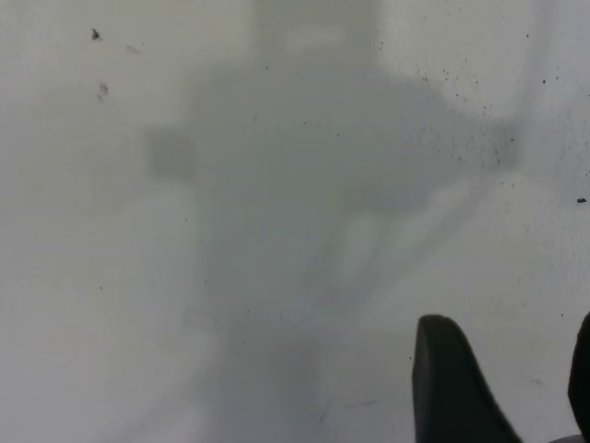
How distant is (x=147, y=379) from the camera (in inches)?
11.61

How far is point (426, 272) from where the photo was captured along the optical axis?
268 millimetres

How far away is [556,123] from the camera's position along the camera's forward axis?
239 millimetres

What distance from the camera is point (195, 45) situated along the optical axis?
228 mm

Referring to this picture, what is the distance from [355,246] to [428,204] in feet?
0.126

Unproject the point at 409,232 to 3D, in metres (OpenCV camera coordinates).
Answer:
(0.050, 0.002, 0.260)

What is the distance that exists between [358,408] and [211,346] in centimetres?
8.5

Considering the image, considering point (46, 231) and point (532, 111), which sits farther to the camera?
point (46, 231)

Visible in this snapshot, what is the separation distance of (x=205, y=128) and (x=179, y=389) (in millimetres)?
141

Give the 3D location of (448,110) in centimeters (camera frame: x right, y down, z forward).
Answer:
(6.2, -4.9, 23.8)

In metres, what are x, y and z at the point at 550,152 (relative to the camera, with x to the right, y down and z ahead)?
(0.107, -0.032, 0.245)

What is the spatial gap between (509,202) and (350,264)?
0.076m

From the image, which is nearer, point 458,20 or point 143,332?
point 458,20

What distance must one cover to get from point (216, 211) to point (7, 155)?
0.092 meters

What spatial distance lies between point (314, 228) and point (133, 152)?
8.7cm

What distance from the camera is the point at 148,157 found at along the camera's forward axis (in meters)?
0.247

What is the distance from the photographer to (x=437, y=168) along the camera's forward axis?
248mm

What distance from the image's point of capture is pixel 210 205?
0.256m

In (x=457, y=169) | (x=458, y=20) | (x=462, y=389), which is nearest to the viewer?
(x=462, y=389)

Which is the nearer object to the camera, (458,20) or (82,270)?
(458,20)

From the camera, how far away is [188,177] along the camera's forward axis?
0.821 feet

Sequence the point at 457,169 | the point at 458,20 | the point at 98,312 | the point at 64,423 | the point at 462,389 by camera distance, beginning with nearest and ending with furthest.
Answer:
the point at 462,389
the point at 458,20
the point at 457,169
the point at 98,312
the point at 64,423

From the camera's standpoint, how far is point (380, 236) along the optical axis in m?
0.261
